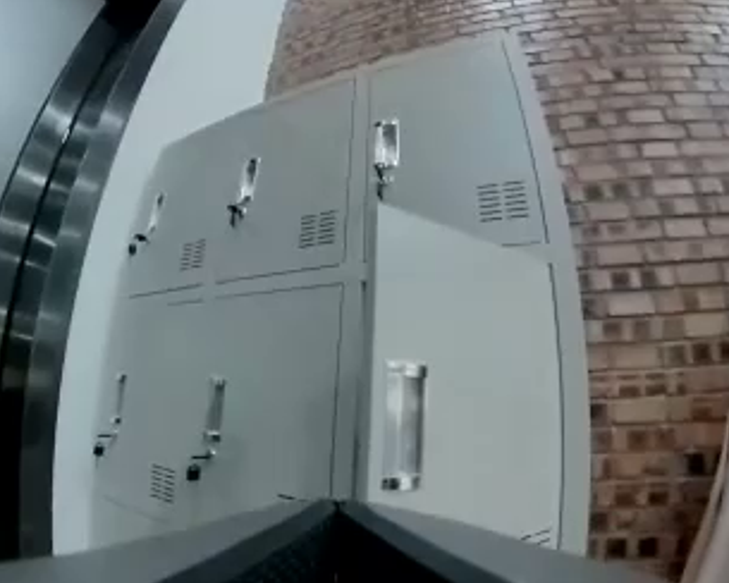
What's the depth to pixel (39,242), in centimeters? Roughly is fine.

68cm.

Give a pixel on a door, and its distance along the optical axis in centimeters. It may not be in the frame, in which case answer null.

(472,402), 33cm

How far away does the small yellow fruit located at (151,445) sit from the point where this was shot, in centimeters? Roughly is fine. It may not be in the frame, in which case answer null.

null

